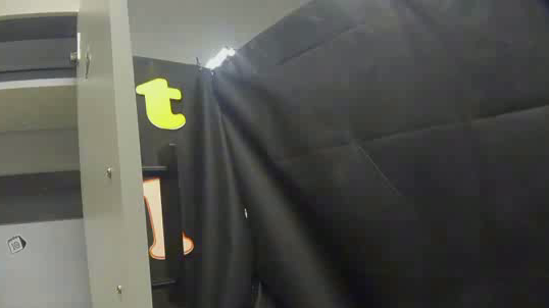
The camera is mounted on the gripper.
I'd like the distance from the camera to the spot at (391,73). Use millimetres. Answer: Maybe 860 millimetres.
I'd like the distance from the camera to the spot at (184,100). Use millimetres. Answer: Maybe 1421 millimetres.
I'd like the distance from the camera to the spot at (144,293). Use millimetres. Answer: Maybe 175 millimetres.
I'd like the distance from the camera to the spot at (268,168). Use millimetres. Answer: Maybe 1187 millimetres.
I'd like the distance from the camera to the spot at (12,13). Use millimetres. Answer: Maybe 339 millimetres.
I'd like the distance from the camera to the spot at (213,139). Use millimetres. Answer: Maybe 1389 millimetres.
